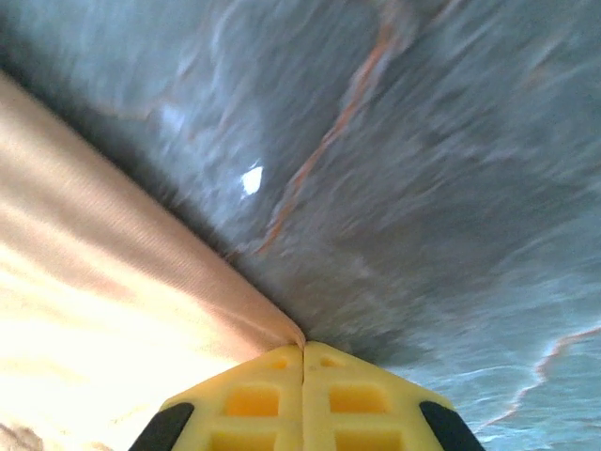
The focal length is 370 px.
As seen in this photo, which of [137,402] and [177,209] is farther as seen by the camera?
[137,402]

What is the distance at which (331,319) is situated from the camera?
0.267ft

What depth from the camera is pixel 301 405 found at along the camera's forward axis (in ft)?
0.206

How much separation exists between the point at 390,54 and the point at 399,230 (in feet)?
0.092

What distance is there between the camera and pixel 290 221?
6.4cm

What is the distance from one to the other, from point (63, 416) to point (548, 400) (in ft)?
0.543

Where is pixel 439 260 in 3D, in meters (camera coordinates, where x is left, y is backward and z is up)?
(-0.023, -0.063, -0.007)

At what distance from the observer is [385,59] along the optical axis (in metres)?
0.043

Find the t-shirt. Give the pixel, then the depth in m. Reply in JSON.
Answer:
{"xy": [114, 311], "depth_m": 0.085}

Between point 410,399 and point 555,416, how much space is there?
0.180ft

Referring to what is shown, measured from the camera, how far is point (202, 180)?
6.2 cm

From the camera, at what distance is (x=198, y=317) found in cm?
8.2

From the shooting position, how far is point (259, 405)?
72 millimetres

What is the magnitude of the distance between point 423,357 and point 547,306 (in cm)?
2.9

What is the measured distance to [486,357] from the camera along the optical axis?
8.0cm

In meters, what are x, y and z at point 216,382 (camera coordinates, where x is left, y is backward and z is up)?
(0.017, -0.070, -0.031)
